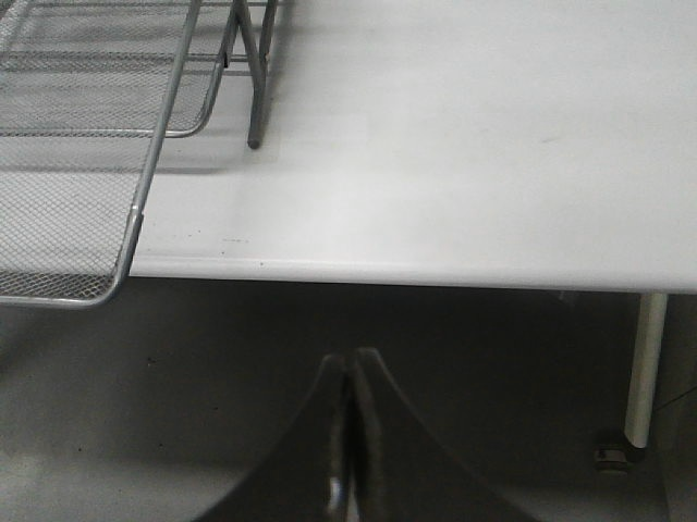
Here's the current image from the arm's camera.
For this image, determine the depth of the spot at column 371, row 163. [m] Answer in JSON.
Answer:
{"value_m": 0.440}
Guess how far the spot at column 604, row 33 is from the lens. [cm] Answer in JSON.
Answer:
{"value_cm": 49.7}
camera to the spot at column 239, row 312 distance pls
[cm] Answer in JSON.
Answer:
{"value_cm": 103.6}
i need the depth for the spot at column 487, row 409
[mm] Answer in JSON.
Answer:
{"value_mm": 927}
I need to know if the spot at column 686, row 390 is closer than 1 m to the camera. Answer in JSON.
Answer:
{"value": true}
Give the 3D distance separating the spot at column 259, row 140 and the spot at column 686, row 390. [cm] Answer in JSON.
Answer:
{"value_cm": 62.5}
